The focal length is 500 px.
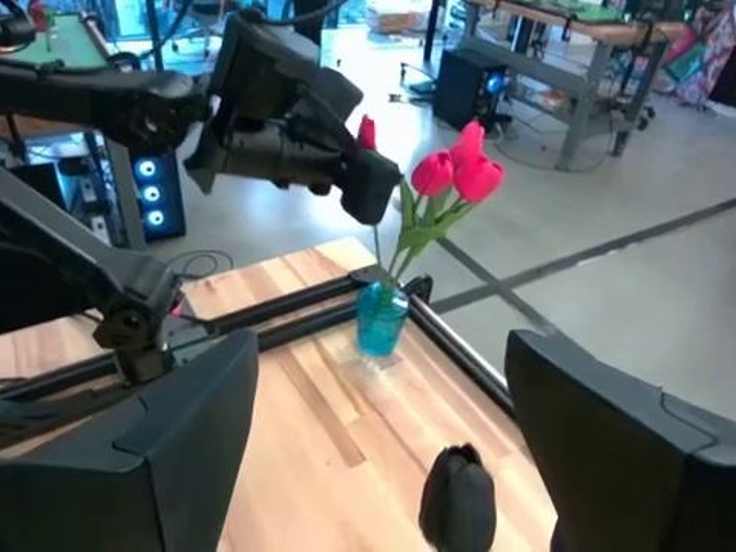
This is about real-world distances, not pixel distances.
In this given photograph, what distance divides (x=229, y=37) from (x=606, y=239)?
2659 mm

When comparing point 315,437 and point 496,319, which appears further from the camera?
point 496,319

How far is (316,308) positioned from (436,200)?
33.0 centimetres

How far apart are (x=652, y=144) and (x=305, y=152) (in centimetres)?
411.6

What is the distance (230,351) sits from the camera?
0.298ft

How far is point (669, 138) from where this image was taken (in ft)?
12.914

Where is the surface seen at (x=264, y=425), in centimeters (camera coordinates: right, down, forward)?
(-12.4, 17.8, 59.1)

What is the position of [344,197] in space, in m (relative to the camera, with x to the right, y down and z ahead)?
(-0.023, -0.074, 0.463)

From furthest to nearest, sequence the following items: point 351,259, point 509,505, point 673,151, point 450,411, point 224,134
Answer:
point 673,151
point 351,259
point 450,411
point 509,505
point 224,134

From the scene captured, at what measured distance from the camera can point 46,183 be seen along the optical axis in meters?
1.346

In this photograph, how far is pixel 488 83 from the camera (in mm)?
3467

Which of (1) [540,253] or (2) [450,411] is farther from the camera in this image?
(1) [540,253]

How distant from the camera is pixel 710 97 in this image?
452.5 centimetres

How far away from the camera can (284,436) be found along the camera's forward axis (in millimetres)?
582

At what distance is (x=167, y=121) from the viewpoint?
1.308 feet

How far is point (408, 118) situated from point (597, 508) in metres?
3.987

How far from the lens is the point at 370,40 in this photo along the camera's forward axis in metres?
5.252
